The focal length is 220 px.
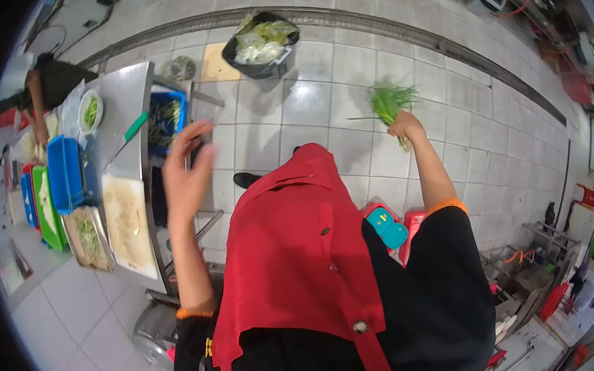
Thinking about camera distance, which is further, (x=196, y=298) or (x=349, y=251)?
(x=196, y=298)

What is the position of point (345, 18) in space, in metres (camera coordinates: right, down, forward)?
(0.319, -1.218, 1.205)

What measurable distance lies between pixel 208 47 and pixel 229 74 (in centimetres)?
30.6

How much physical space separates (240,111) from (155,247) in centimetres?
101.2

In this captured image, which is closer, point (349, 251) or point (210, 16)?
point (349, 251)

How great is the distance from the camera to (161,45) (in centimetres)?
121.7

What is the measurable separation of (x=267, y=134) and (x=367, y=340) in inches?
52.27

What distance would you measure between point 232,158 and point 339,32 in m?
1.151

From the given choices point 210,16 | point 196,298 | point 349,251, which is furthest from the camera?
point 210,16

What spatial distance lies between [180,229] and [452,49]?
2064 mm

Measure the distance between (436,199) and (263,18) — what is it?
102.1 centimetres

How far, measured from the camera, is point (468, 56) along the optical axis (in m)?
1.164

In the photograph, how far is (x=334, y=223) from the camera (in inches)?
12.10

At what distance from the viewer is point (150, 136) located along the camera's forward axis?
796 millimetres

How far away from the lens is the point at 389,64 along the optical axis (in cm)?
123.5

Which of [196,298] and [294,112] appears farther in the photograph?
[294,112]

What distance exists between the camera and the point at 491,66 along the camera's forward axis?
1150mm

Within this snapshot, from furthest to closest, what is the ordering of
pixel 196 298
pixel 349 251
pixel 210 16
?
pixel 210 16 → pixel 196 298 → pixel 349 251

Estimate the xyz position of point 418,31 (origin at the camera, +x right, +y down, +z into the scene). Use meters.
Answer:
(0.913, -1.221, 1.190)

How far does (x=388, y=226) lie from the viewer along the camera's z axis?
4.216ft

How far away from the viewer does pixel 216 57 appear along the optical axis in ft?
4.162

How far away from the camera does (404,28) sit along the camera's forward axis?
1.197 m

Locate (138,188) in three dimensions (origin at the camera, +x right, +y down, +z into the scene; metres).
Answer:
(-0.481, 0.011, 0.529)
